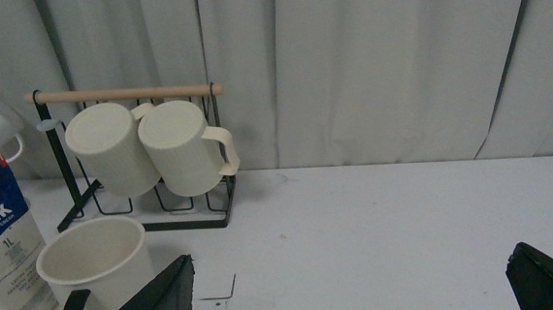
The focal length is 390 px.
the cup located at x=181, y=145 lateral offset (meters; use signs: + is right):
-0.142
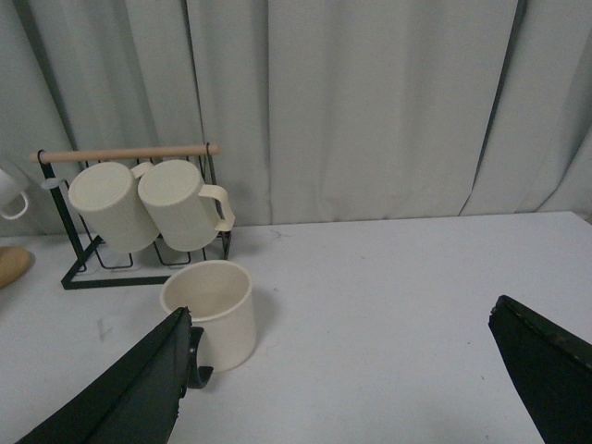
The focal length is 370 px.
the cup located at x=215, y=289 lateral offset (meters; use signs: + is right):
-0.105
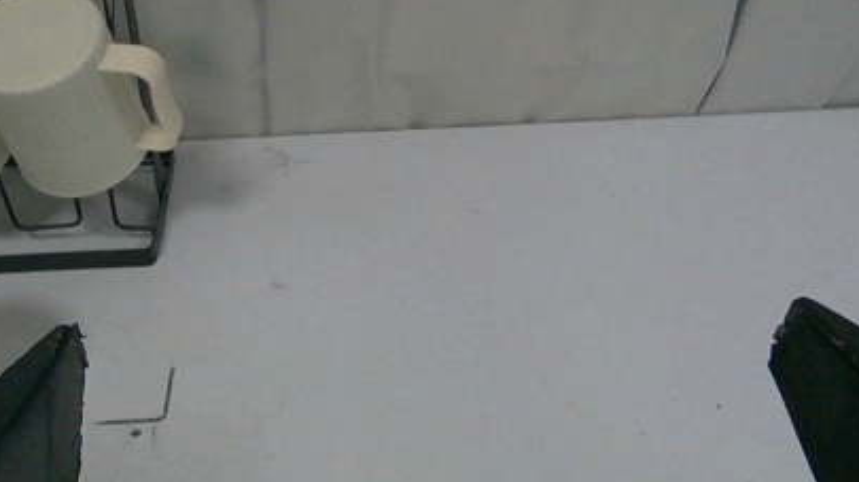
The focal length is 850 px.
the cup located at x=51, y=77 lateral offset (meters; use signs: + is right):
-0.146
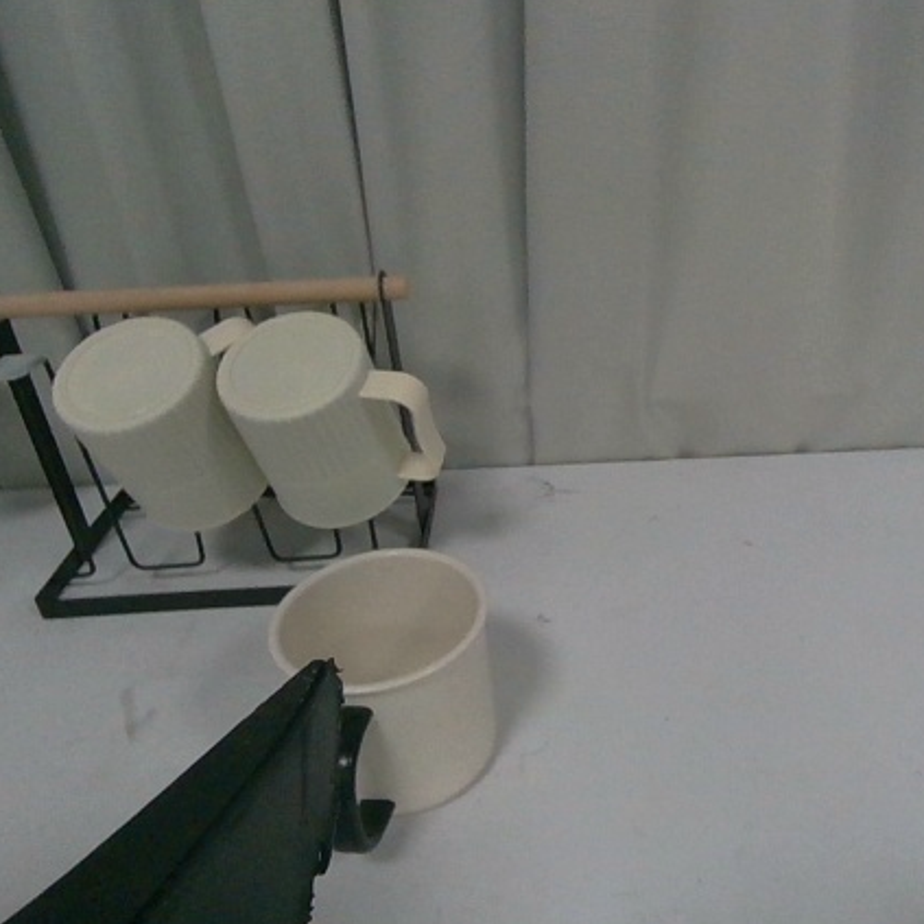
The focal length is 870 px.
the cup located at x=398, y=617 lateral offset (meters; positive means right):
-0.105
